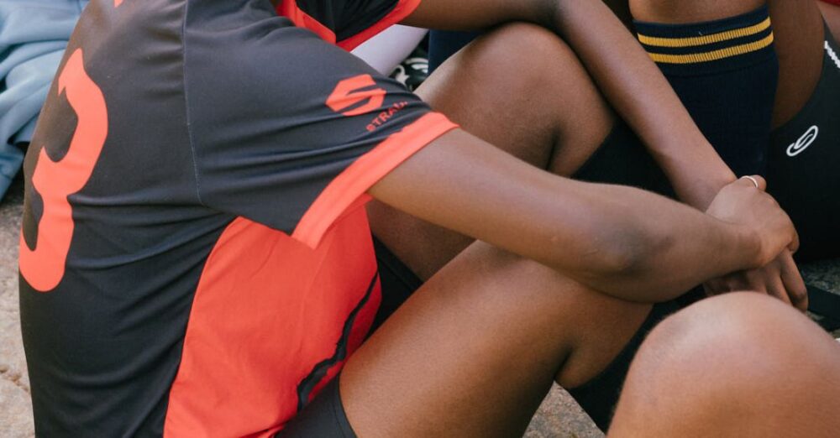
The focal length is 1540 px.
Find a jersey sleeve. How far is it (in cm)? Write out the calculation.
Position in the image: (296, 129)
Endpoints: (188, 109), (453, 127)
Apparent size = sqrt((453 - 188)^2 + (127 - 109)^2) = 266 px
True size ≈ 24.0 cm
Distance from the camera = focal length * true size / apparent size = 1540 * 24.0 / 266 = 138.9 cm
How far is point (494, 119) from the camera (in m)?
1.751
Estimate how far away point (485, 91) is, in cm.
175.2
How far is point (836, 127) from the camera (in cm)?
200.7
